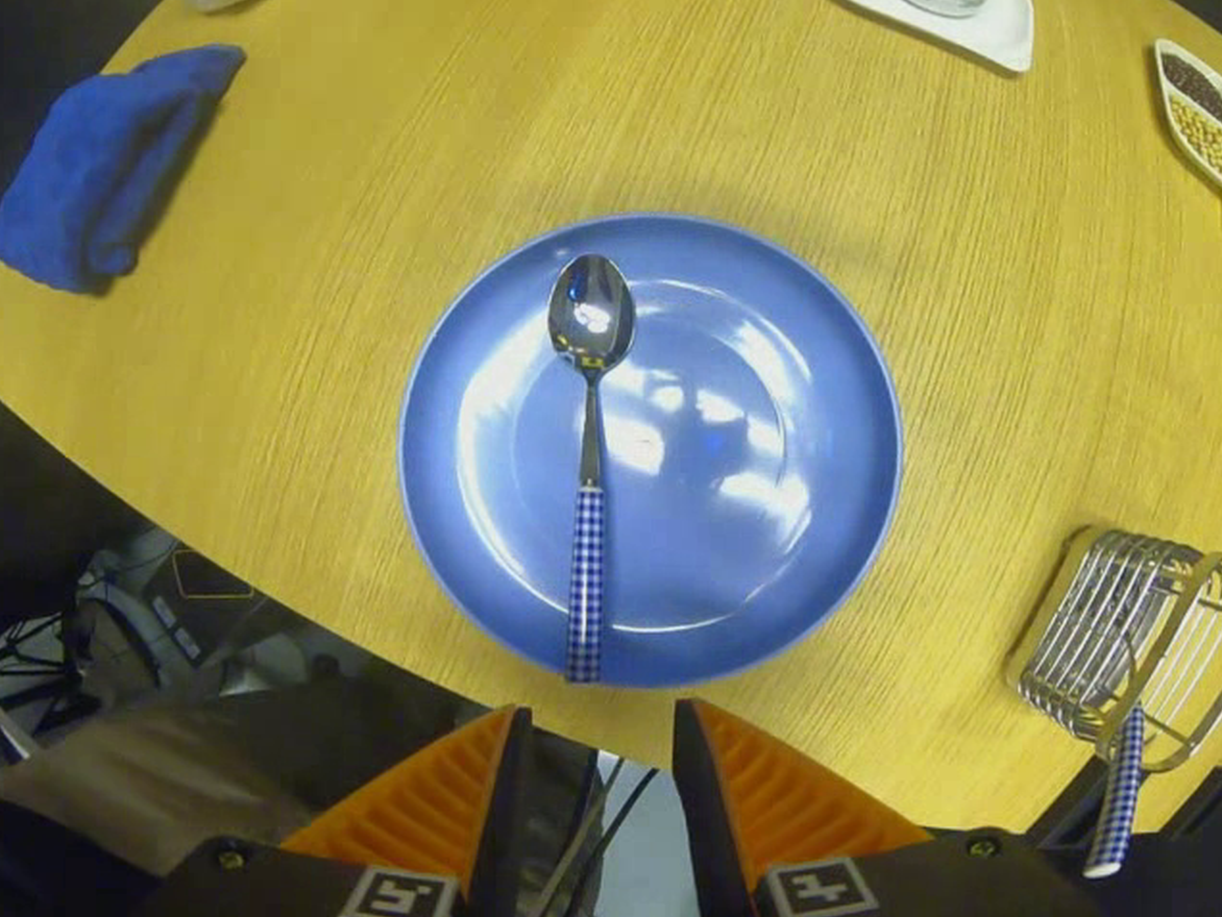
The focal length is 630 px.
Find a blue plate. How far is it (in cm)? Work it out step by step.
Position in the image: (761, 500)
Opposite edges: (401, 435), (900, 467)
Apparent size = sqrt((900 - 401)^2 + (467 - 435)^2) = 500 px
Physical size ≈ 19.9 cm
Depth = focal length * physical size / apparent size = 630 * 19.9 / 500 = 25.1 cm
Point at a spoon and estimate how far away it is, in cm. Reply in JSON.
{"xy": [588, 471], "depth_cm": 25.1}
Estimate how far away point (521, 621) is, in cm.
24.7
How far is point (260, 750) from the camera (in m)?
0.29
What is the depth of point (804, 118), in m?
0.25
